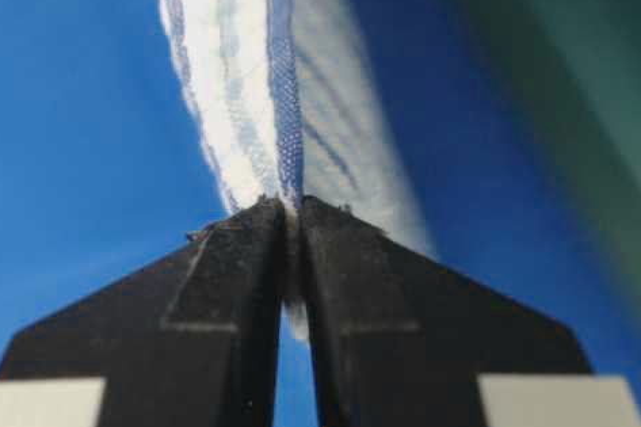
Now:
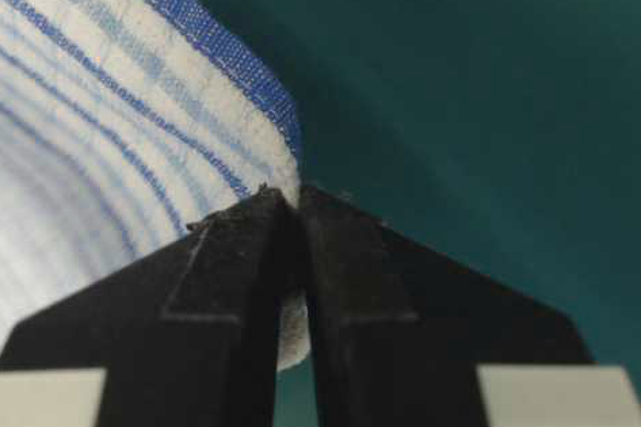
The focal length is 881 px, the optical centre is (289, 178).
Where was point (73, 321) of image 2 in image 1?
on the gripper
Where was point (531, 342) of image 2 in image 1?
on the gripper
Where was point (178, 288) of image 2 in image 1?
on the gripper
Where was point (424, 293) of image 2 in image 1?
on the gripper
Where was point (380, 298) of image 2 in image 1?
on the gripper
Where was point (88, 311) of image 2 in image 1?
on the gripper
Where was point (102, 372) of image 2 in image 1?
on the gripper
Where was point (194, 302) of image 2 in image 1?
on the gripper
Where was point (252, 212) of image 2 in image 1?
on the gripper
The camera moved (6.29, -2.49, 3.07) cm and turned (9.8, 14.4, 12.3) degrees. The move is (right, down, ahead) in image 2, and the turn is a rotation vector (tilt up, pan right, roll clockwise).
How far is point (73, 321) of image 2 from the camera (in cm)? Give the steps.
In image 1: it moves with the camera, so can't triangulate
Depth ≈ 8.5 cm
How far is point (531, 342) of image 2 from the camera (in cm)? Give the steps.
In image 1: it moves with the camera, so can't triangulate
Depth ≈ 8.3 cm
